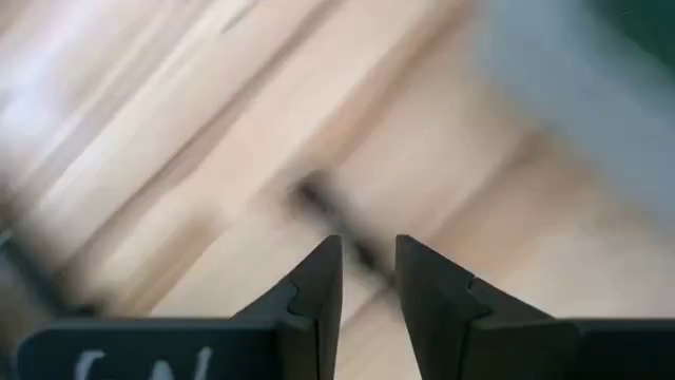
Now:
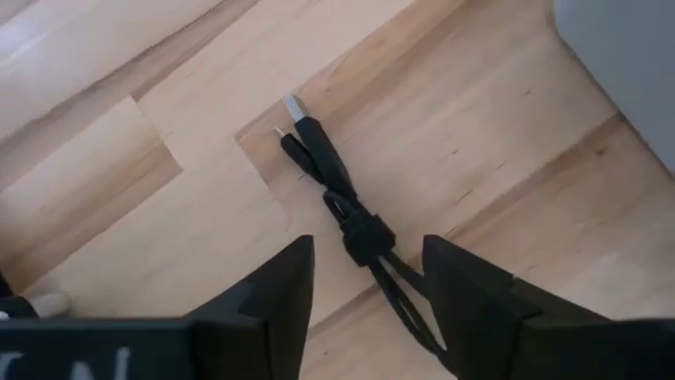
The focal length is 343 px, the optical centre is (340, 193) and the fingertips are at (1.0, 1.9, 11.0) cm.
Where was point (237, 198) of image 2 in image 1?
[262, 246]
